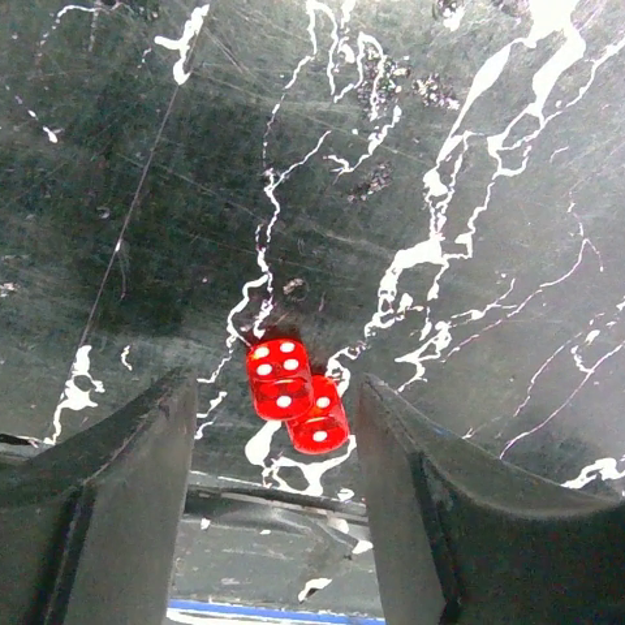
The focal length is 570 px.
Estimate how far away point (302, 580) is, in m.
0.262
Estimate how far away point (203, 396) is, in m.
0.179
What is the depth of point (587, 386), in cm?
19.9
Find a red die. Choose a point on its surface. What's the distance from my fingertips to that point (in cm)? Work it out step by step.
Where the fingertips would meet: pixel (271, 385), depth ≈ 14.9 cm
Red die: pixel (276, 363), depth ≈ 16.4 cm
Forward = object depth − fingertip depth = 16.4 − 14.9 = 1.5 cm
Right of the fingertips ≈ 0.1 cm
Down from the fingertips ≈ -0.4 cm
Distance = √(forward² + right² + down²) = √(1.5² + 0.1² + (-0.4)²) = 1.6 cm
